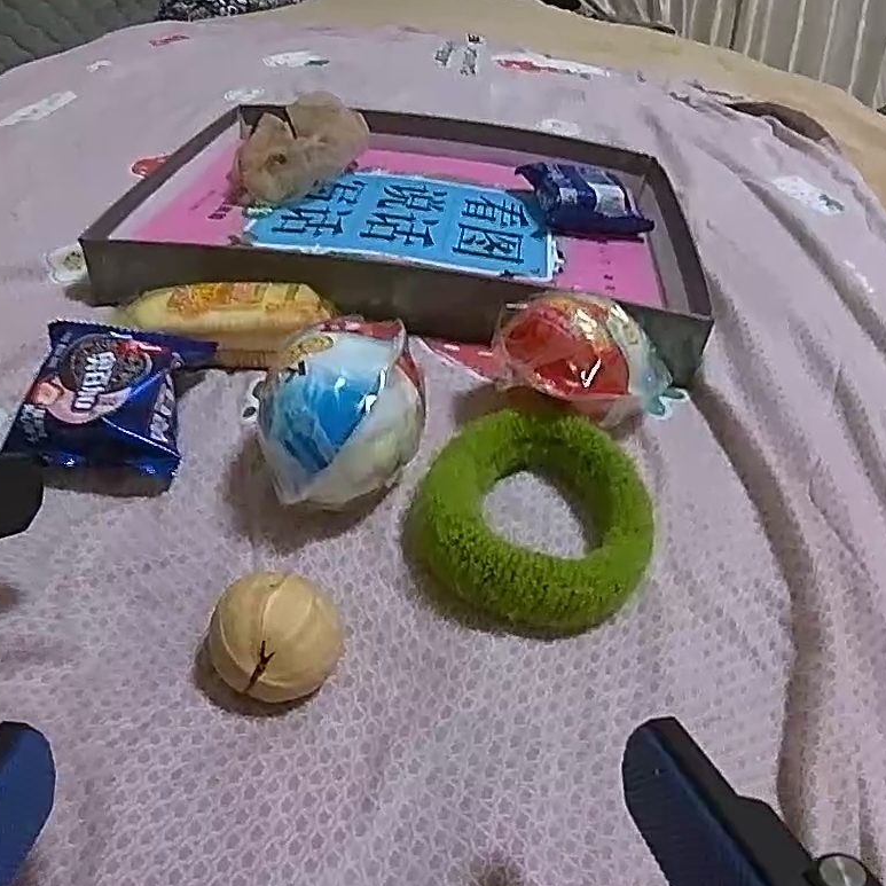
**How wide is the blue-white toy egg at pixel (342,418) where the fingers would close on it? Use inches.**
roughly 2.0 in

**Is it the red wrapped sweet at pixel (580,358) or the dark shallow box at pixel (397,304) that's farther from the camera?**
the dark shallow box

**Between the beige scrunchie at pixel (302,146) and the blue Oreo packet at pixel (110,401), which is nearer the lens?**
the blue Oreo packet

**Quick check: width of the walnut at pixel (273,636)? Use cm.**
roughly 3.3 cm

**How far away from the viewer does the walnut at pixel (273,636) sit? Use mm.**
roughly 162 mm

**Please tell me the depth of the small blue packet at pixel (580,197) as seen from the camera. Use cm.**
roughly 35.7 cm

